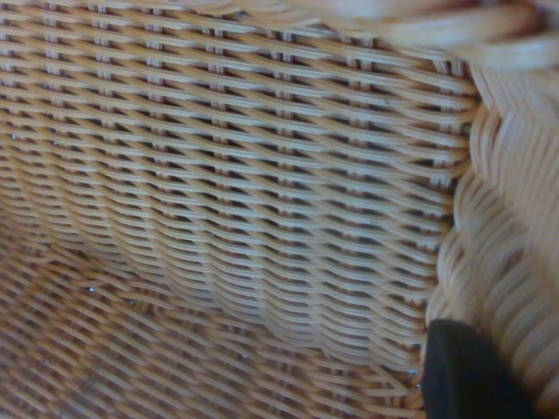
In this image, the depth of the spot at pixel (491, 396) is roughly 9 centimetres.
